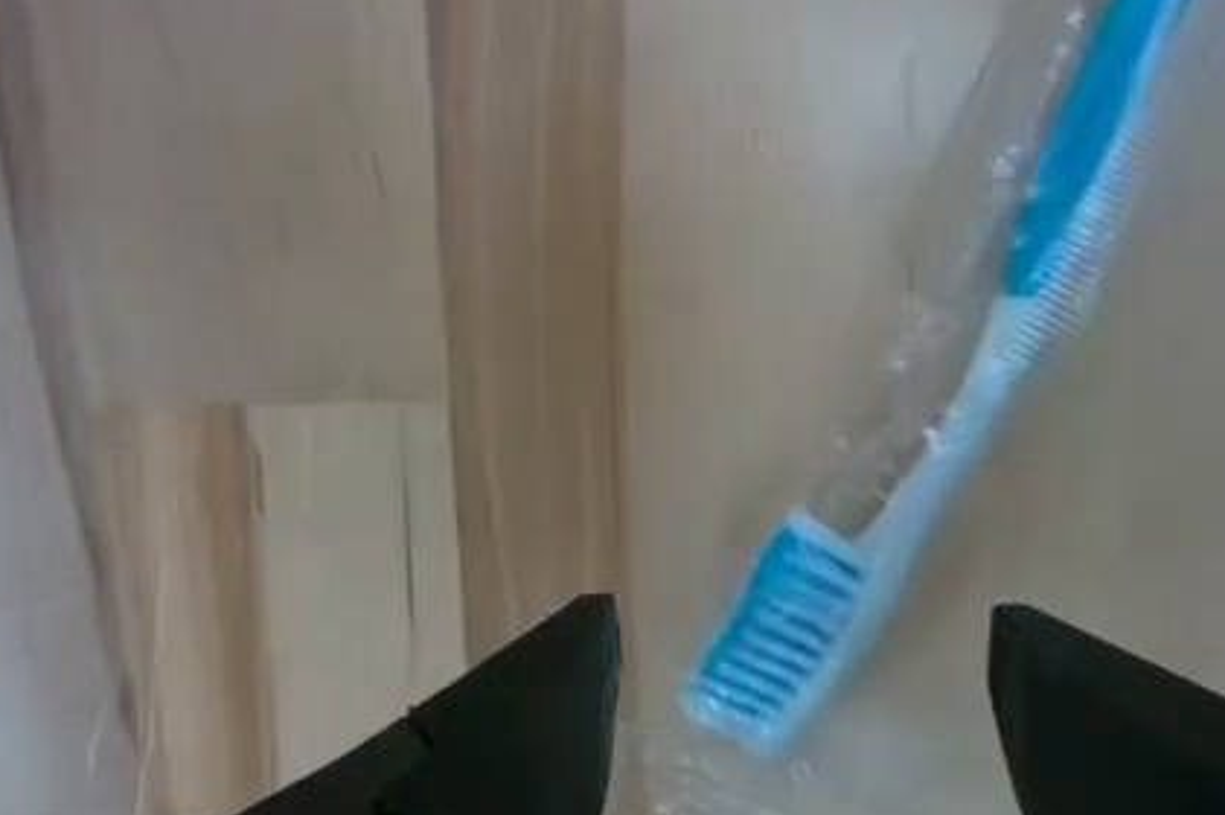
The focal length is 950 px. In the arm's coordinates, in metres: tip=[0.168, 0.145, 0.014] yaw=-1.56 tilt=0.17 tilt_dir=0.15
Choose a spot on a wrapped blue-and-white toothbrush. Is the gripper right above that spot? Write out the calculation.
Wrapped blue-and-white toothbrush: pixel (932, 496)
Going straight down, the gripper lands at: (805, 620)
Gap right in the picture ≈ 0.015 m
Gap up in the picture ≈ 0.015 m
Picture right, in the arm's axes = (cos(yaw), sin(yaw)) = (cos(-1.56), sin(-1.56)) = (0.011, -1.000)
Picture up, in the arm's axes = (-sin(yaw), cos(yaw)) = (1.000, 0.011)
Move = gap right × picture right + gap up × picture up = 0.015 × (0.011, -1.000) + 0.015 × (1.000, 0.011) = (0.015, -0.015) m
Target = tip + move = (0.168, 0.145) + (0.015, -0.015) = (0.183, 0.130) m
Distance to move = √(0.015² + (-0.015)²) = 0.021 m
Lined up (within 0.02 m)? 0.021 ≥ 0.02, so no
